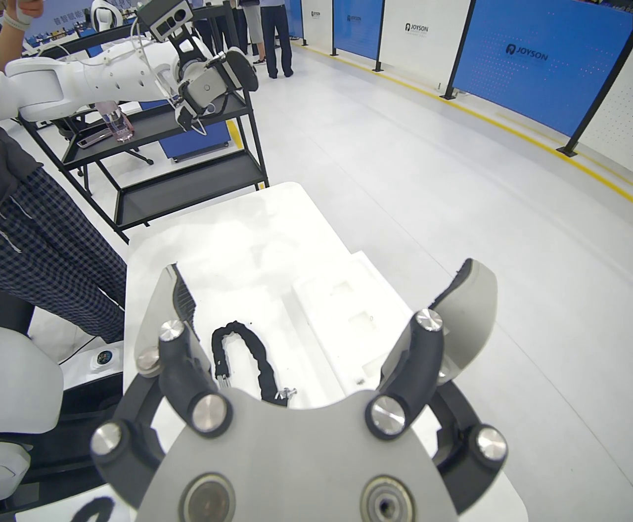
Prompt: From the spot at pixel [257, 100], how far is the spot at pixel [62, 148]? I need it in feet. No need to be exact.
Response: 8 feet.

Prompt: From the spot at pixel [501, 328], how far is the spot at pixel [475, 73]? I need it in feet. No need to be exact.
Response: 9 feet.

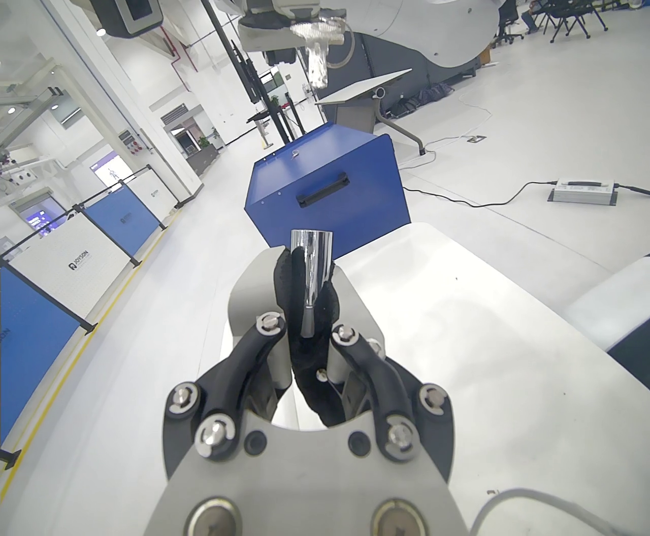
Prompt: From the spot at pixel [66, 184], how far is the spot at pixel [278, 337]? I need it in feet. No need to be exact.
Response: 24 feet.

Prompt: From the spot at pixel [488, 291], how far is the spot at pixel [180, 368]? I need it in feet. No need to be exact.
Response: 6 feet.

